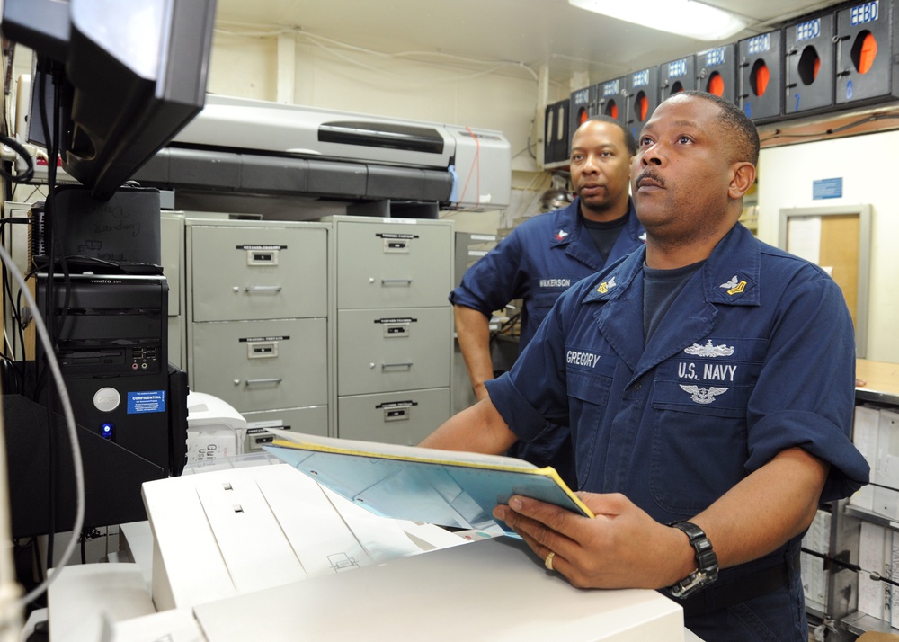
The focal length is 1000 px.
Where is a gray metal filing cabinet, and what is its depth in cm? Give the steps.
Pixel: (392, 327)
Opposite edges: (392, 219), (392, 442)
Apparent size = 442 - 219 = 223 px
Actual size ≈ 74.4 cm
Distance = focal length · actual size / apparent size = 1000 · 74.4 / 223 = 333.6 cm
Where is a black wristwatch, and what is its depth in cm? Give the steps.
Pixel: (701, 562)
Opposite edges: (694, 592), (698, 526)
Apparent size = √((698 - 694)² + (592 - 526)²) = 66 px
Actual size ≈ 8.4 cm
Distance = focal length · actual size / apparent size = 1000 · 8.4 / 66 = 127.3 cm
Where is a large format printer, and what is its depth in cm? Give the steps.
Pixel: (331, 156)
Opposite edges: (142, 167), (509, 167)
Apparent size = 509 - 142 = 367 px
Actual size ≈ 118.0 cm
Distance = focal length · actual size / apparent size = 1000 · 118.0 / 367 = 321.5 cm
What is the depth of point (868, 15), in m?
2.673
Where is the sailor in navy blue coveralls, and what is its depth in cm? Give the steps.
Pixel: (544, 280)
Opposite edges: (509, 452), (582, 129)
Apparent size = √((582 - 509)² + (452 - 129)²) = 331 px
Actual size ≈ 83.3 cm
Distance = focal length · actual size / apparent size = 1000 · 83.3 / 331 = 251.7 cm
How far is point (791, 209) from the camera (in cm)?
383.1
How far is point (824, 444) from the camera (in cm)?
135.1
